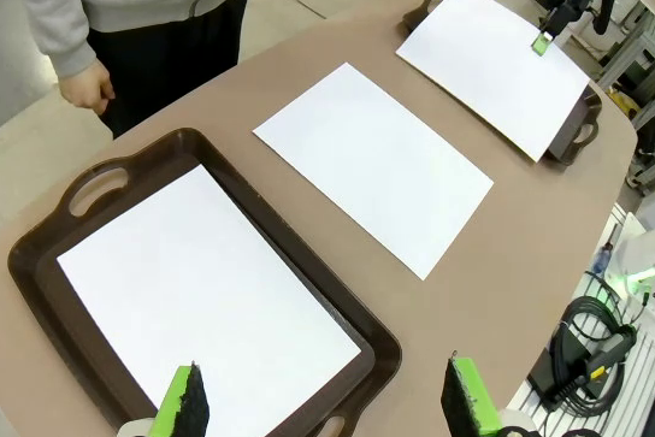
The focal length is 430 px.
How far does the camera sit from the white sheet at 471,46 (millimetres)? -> approximately 676 millimetres
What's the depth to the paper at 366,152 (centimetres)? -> approximately 58.9 centimetres
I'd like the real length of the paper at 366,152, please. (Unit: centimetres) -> approximately 29.3 centimetres
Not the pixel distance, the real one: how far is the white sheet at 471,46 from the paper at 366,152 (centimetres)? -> approximately 31.0 centimetres
